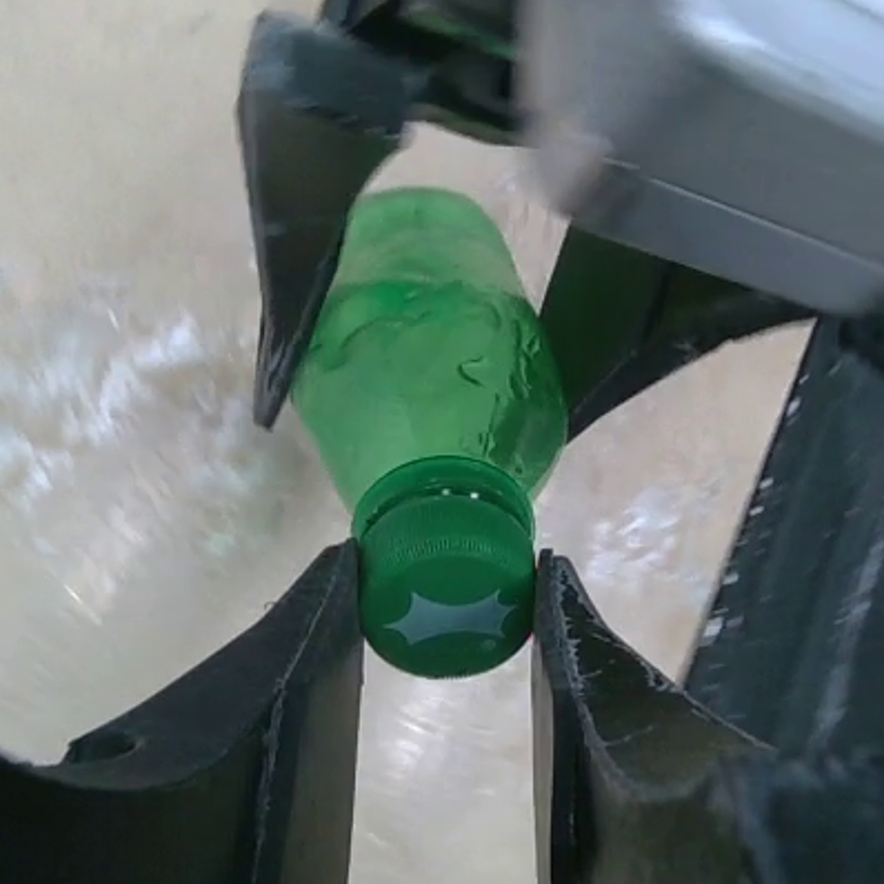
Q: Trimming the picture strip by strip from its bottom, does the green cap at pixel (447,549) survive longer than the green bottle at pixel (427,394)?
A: no
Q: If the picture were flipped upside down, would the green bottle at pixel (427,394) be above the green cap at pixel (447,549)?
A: no
